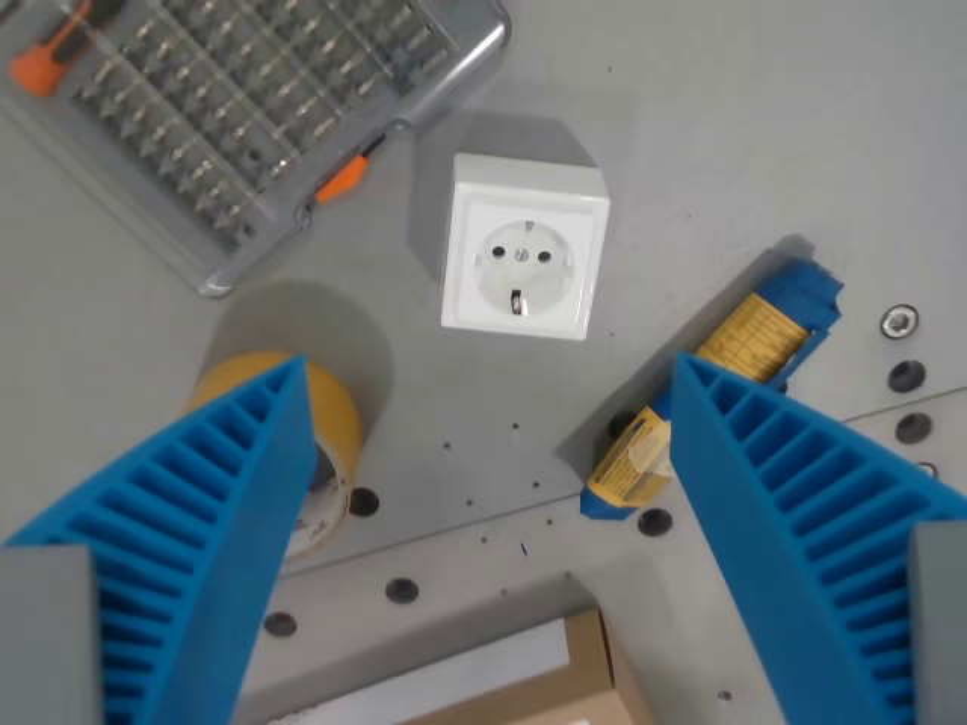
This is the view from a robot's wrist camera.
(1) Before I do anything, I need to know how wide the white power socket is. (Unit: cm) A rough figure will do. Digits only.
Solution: 6
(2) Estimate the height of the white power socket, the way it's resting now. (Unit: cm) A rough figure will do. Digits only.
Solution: 5
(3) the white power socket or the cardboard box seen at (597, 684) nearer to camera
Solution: white power socket
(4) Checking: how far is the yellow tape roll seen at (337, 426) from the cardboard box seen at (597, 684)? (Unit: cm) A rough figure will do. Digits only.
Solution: 18
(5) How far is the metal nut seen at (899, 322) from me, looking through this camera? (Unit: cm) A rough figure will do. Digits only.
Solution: 43
